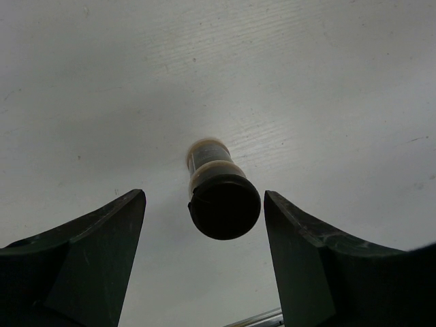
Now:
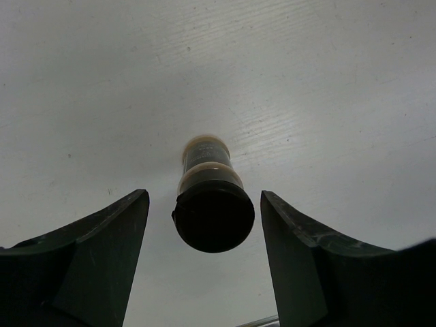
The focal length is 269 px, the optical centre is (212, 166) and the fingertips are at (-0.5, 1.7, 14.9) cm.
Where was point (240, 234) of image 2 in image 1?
[248, 223]
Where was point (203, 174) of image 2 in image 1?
[213, 170]
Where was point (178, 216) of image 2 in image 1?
[194, 207]
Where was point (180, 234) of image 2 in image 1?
[196, 223]
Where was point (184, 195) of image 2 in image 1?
[199, 188]
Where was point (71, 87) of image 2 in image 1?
[83, 93]
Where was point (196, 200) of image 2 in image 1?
[211, 192]
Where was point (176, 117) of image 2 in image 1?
[181, 122]
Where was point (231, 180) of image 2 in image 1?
[240, 174]
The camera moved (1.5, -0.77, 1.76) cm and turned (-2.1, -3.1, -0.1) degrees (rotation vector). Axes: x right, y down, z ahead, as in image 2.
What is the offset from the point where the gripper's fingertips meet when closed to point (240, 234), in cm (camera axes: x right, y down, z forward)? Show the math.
In image 1: (248, 223)
Lens distortion: small
Corrected for the turn = (248, 223) rotated by (2.1, 3.1, 0.1) degrees = (263, 213)
Parallax in x = 263 - 240 = 23 px
Pixels from centre = 263 - 212 = 51 px
Depth = (focal length * move right - pixels from centre * move ahead) / parallax = (269 * 1.5 - 51 * 1.76) / 23 = (403.5 - 89.76) / 23 = 313.74 / 23 = 13.6 cm
Right of the camera = (x - centre x) * depth / focal length = (240 - 212) * 13.6 / 269 = 1.4 cm
Down from the camera = (y - centre y) * depth / focal length = (234 - 166) * 13.6 / 269 = 3.4 cm
From the fingertips = (right, down, depth) - fingertips = (1.4, 3.4, 13.6) - (-0.5, 1.7, 14.9) = (1.9, 1.7, -1.3) cm
Would closing now pinch that exact spot? yes
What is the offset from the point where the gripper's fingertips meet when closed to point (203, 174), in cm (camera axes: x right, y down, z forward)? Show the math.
In image 1: (213, 170)
Lens distortion: small
Corrected for the turn = (213, 170) rotated by (2.1, 3.1, 0.1) degrees = (228, 160)
Parallax in x = 228 - 203 = 25 px
Pixels from centre = 228 - 212 = 16 px
Depth = (focal length * move right - pixels from centre * move ahead) / parallax = (269 * 1.5 - 16 * 1.76) / 25 = (403.5 - 28.16) / 25 = 375.34 / 25 = 15.0 cm
Right of the camera = (x - centre x) * depth / focal length = (203 - 212) * 15.0 / 269 = -0.5 cm
Down from the camera = (y - centre y) * depth / focal length = (174 - 166) * 15.0 / 269 = 0.4 cm
From the fingertips = (right, down, depth) - fingertips = (-0.5, 0.4, 15.0) - (-0.5, 1.7, 14.9) = (0.0, -1.3, 0.1) cm
Would closing now pinch that exact spot? maybe
